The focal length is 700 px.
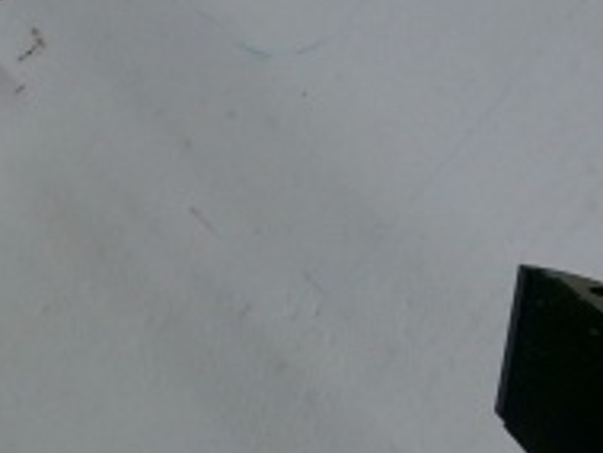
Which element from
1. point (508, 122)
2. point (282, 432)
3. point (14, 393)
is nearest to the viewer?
point (14, 393)

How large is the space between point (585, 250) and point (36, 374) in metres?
0.24

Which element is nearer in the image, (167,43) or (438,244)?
(167,43)

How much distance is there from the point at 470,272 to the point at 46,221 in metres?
0.18

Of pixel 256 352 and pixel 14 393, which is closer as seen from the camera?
pixel 14 393

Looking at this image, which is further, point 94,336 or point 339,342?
point 339,342

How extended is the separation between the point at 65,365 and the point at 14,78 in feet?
0.38

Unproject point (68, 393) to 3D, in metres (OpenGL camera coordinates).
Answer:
(-0.089, -0.065, -0.253)

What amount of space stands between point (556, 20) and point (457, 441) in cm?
18.7

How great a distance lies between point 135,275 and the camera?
0.873ft

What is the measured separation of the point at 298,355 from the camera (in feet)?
0.93

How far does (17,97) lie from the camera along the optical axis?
0.26 m

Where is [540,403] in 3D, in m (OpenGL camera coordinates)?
(0.031, -0.024, -0.100)

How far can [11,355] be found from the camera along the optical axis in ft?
0.81

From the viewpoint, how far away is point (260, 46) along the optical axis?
0.29 m

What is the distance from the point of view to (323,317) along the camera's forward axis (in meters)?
0.29

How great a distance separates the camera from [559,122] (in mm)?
331

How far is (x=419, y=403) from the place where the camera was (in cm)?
29.7

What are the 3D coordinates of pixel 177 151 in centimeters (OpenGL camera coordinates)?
(-5.0, 3.0, -27.7)

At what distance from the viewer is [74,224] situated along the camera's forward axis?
0.857ft

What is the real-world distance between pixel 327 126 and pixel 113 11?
9.9 centimetres

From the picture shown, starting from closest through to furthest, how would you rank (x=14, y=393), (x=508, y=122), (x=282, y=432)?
(x=14, y=393) < (x=282, y=432) < (x=508, y=122)

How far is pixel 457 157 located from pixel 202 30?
0.393 feet
